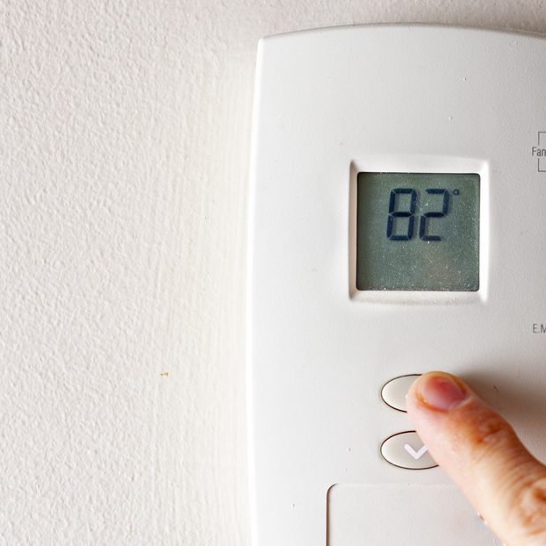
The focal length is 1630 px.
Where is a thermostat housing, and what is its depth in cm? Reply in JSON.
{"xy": [407, 283], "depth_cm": 35.7}
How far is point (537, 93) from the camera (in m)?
0.356
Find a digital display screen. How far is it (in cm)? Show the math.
Location: (417, 232)
Endpoints: (357, 197), (477, 265)
Size in the image = √((477 - 357)² + (265 - 197)²) = 138 px
Actual size ≈ 3.0 cm
Depth = focal length · actual size / size in the image = 1630 · 3.0 / 138 = 35.4 cm
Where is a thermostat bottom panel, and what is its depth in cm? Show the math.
Location: (406, 523)
Endpoints: (327, 514), (503, 543)
Size in the image = √((503 - 327)² + (543 - 514)²) = 178 px
Actual size ≈ 3.9 cm
Depth = focal length · actual size / size in the image = 1630 · 3.9 / 178 = 35.7 cm
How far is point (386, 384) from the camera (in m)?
0.357
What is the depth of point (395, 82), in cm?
35.4
